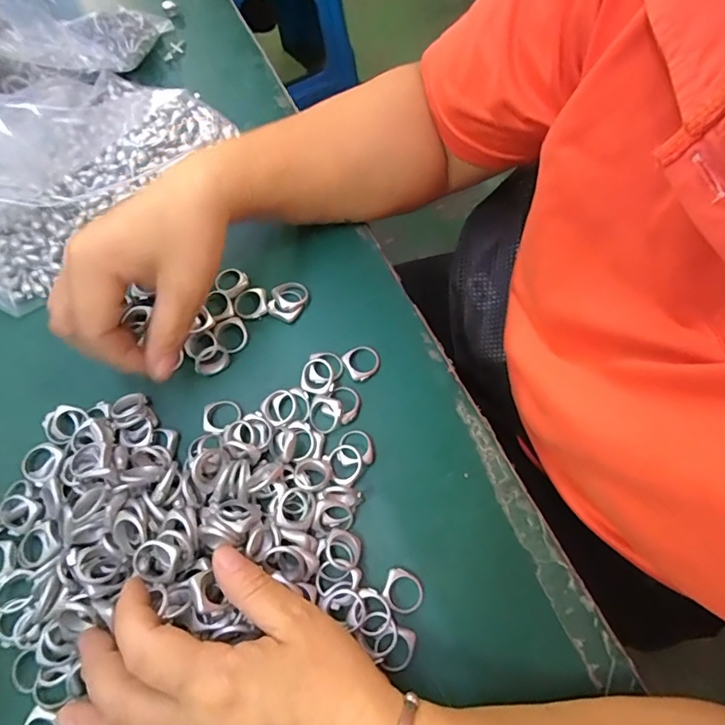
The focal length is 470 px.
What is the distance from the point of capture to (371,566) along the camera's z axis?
0.851 feet

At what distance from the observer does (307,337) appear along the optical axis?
0.31m

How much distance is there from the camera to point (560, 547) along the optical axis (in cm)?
26.0

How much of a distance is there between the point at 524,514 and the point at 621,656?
8.0cm

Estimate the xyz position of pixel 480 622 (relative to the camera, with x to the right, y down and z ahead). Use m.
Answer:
(0.062, 0.136, 0.246)

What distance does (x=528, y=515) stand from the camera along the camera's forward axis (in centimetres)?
26.7

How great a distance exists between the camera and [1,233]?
1.103 ft

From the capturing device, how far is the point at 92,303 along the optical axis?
23.4 centimetres

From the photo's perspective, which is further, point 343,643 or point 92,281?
point 92,281

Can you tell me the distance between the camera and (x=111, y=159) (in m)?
0.35

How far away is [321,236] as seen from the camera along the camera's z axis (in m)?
0.34

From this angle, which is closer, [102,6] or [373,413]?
[373,413]

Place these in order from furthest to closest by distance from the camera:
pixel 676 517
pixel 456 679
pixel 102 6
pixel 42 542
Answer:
pixel 102 6, pixel 42 542, pixel 456 679, pixel 676 517

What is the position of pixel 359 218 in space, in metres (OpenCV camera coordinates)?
(-0.002, -0.100, 0.327)

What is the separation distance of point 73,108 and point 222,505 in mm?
321

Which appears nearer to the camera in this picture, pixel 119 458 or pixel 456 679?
pixel 456 679

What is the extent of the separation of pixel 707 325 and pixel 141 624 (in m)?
0.27

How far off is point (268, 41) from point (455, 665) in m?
1.40

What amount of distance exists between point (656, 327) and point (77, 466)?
12.29 inches

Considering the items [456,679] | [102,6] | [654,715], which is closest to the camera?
[654,715]

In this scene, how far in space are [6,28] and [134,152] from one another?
0.363ft

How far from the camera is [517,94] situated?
0.25 meters

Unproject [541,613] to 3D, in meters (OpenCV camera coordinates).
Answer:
(0.094, 0.132, 0.248)
